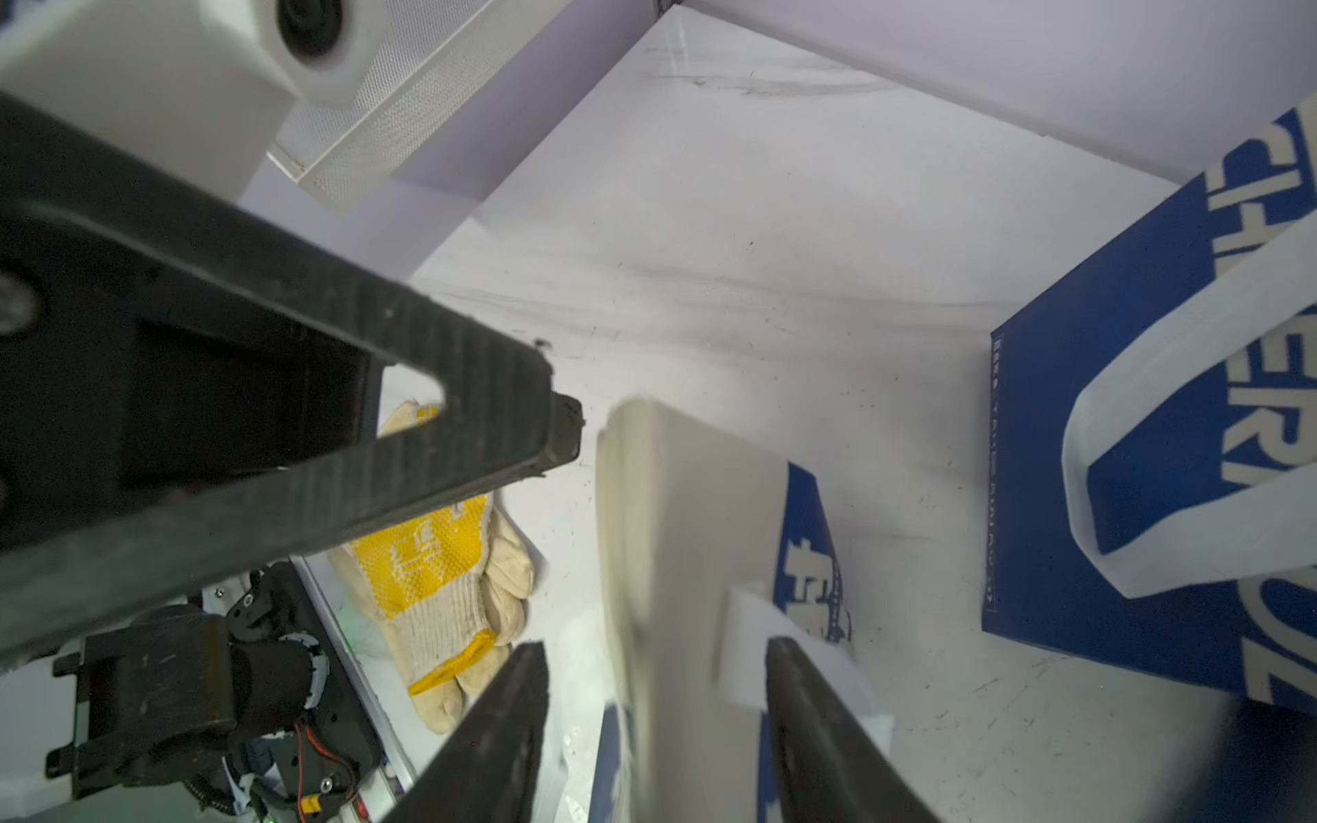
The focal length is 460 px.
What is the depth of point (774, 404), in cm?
37.5
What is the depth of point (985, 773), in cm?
27.2
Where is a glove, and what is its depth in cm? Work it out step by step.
Location: (436, 575)
Edge pixels: (386, 643), (530, 558)
Size in pixels = sqrt((530 - 386)**2 + (643 - 558)**2) = 167 px
Actual size ~ 13.3 cm
Distance = focal length * actual size / size in pixels = 460 * 13.3 / 167 = 36.6 cm
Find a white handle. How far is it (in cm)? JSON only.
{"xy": [1195, 553], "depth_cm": 14.8}
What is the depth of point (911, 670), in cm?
29.7
